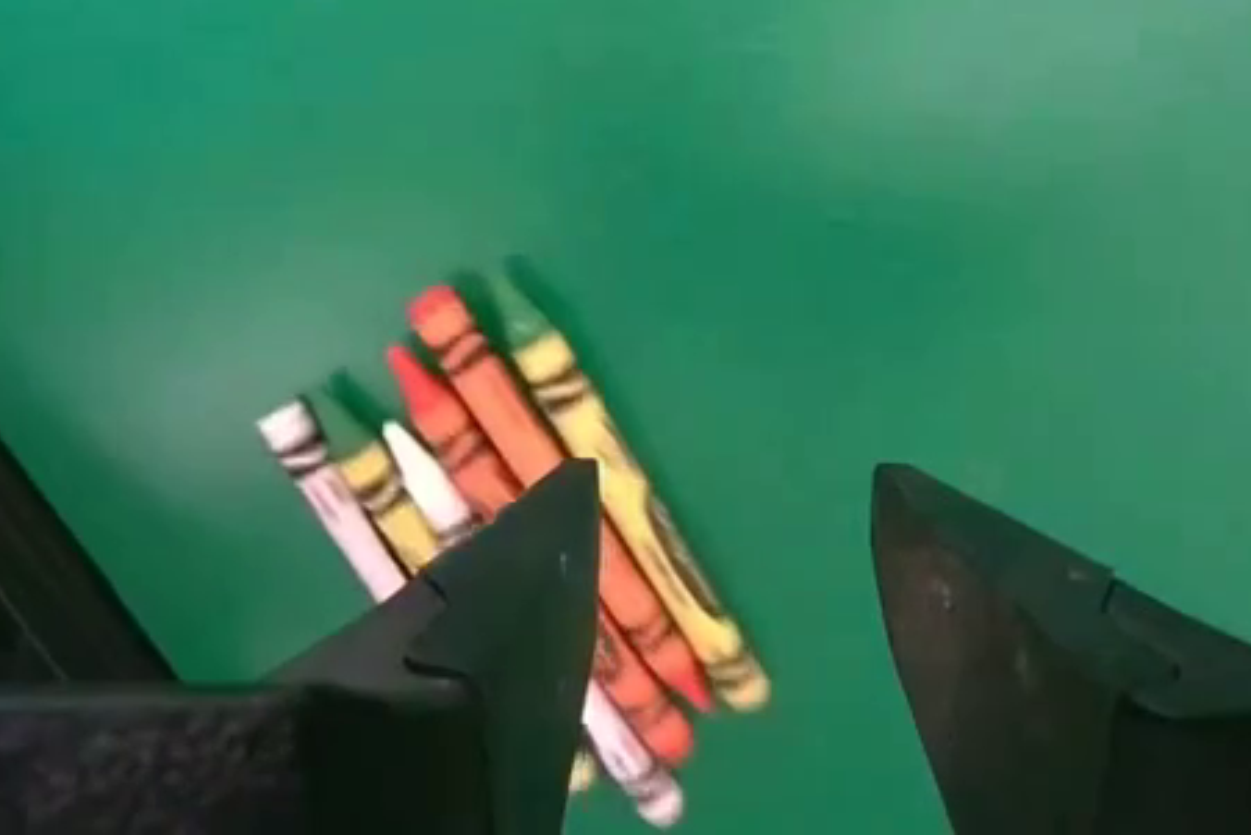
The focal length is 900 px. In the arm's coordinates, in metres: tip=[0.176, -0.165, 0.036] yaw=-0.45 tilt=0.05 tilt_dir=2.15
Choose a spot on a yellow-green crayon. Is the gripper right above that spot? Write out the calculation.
Yellow-green crayon: at (567, 395)
Where the gripper would land: (730, 373)
Offset right in the picture ≈ -0.027 m
Offset up in the picture ≈ -0.002 m
Picture right, in the arm's axes = (cos(yaw), sin(yaw)) = (cos(-0.45), sin(-0.45)) = (0.900, -0.435)
Picture up, in the arm's axes = (-sin(yaw), cos(yaw)) = (0.435, 0.900)
Move = offset right × picture right + offset up × picture up = -0.027 × (0.900, -0.435) + (-0.002) × (0.435, 0.900) = (-0.025, 0.010) m
New position = tip + move = (0.176, -0.165) + (-0.025, 0.010) = (0.151, -0.155) m
Length of the move = √((-0.025)² + 0.010²) = 0.027 m
Lined up (within 0.02 m)? 0.027 ≥ 0.02, so no
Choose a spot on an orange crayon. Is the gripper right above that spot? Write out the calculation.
Orange crayon: at (528, 448)
Where the gripper would land: (730, 373)
Offset right in the picture ≈ -0.034 m
Offset up in the picture ≈ -0.011 m
Picture right, in the arm's axes = (cos(yaw), sin(yaw)) = (cos(-0.45), sin(-0.45)) = (0.900, -0.435)
Picture up, in the arm's axes = (-sin(yaw), cos(yaw)) = (0.435, 0.900)
Move = offset right × picture right + offset up × picture up = -0.034 × (0.900, -0.435) + (-0.011) × (0.435, 0.900) = (-0.035, 0.005) m
New position = tip + move = (0.176, -0.165) + (-0.035, 0.005) = (0.141, -0.160) m
Length of the move = √((-0.035)² + 0.005²) = 0.035 m
Lined up (within 0.02 m)? 0.035 ≥ 0.02, so no
